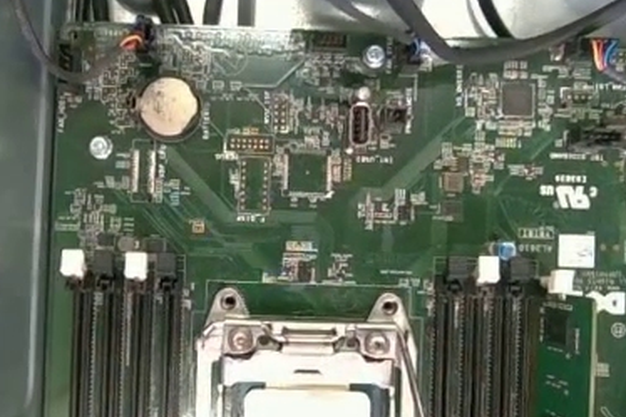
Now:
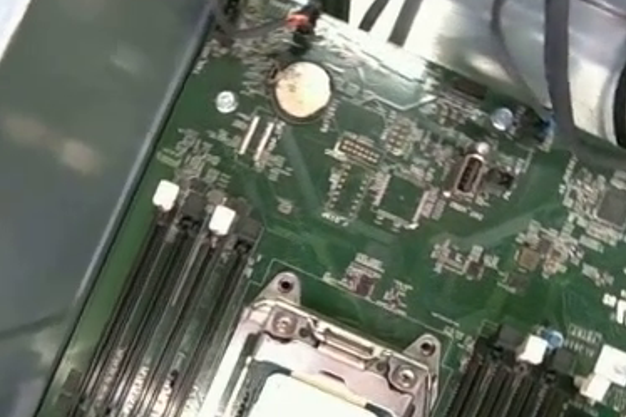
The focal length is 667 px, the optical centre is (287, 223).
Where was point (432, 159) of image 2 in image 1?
[323, 123]
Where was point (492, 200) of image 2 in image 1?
[396, 139]
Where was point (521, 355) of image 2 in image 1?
[479, 279]
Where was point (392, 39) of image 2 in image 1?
[241, 22]
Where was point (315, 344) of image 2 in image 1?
[278, 347]
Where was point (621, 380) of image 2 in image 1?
[588, 263]
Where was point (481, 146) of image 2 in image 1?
[361, 92]
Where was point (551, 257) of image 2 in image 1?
[474, 171]
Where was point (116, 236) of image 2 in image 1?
[46, 320]
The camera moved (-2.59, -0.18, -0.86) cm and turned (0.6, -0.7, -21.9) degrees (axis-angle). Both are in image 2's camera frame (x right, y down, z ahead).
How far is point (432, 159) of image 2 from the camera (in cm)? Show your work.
In image 1: (323, 123)
Lens distortion: small
Without the rotation = (323, 123) rotated by (-0.6, 0.7, 21.9) degrees = (364, 152)
Shift in x = 364 - 432 = -68 px
Pixels from centre = 364 - 287 = 77 px
Depth = (focal length * move right - pixels from centre * move ahead) / shift = (667 * (-2.59) - 77 * (-0.86)) / (-68) = (-1727.53 - (-66.22)) / (-68) = -1661.31 / (-68) = 24.4 cm
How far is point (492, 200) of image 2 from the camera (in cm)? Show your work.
In image 1: (396, 139)
Lens distortion: small
Without the rotation = (396, 139) rotated by (-0.6, 0.7, 21.9) degrees = (426, 194)
Shift in x = 426 - 492 = -66 px
Pixels from centre = 426 - 287 = 139 px
Depth = (focal length * move right - pixels from centre * move ahead) / shift = (667 * (-2.59) - 139 * (-0.86)) / (-66) = (-1727.53 - (-119.54)) / (-66) = -1607.99 / (-66) = 24.4 cm
